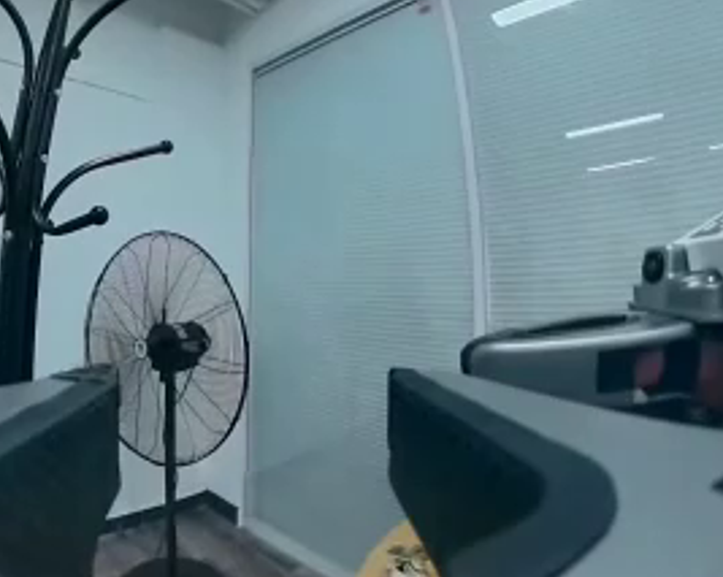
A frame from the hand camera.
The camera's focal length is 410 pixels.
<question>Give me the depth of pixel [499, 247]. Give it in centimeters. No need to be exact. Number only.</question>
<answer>130</answer>
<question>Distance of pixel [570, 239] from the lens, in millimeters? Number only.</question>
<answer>1193</answer>
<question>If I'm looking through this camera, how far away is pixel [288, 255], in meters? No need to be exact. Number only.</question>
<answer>1.78</answer>
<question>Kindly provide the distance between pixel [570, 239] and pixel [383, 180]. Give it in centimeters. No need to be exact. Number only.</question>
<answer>67</answer>
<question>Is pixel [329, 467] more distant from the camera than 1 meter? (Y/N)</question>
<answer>Y</answer>
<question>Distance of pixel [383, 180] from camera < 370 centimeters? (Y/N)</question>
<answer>Y</answer>
